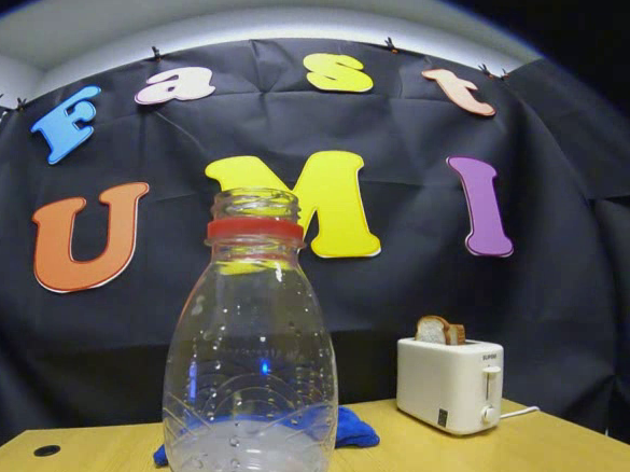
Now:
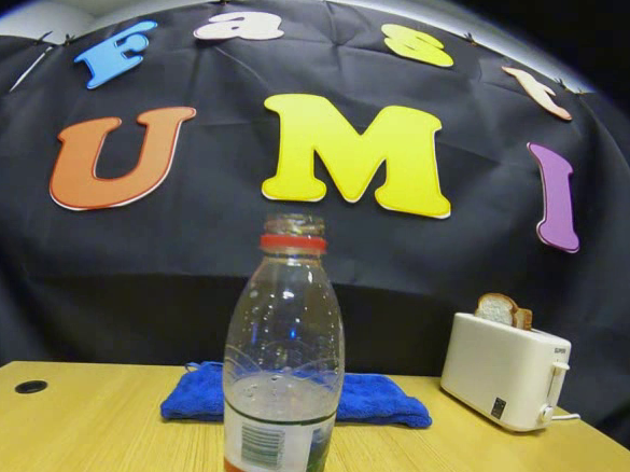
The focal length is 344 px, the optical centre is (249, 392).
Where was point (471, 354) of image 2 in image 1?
[414, 374]
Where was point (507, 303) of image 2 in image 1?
[440, 323]
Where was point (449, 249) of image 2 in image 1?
[384, 283]
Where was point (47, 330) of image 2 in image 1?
[53, 404]
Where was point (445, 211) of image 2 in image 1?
[376, 248]
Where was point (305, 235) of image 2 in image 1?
moved
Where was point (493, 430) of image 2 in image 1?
[441, 437]
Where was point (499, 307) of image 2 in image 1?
[433, 328]
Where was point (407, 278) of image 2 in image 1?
[352, 317]
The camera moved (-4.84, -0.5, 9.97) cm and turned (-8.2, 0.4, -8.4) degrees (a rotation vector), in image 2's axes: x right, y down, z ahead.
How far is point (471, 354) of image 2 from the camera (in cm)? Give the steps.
Same point in image 1: (414, 374)
Lens distortion: too large to triangulate
Estimated depth ≈ 44.5 cm
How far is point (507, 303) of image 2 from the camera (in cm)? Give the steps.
Same point in image 1: (440, 323)
Lens distortion: too large to triangulate
Estimated depth ≈ 39.8 cm
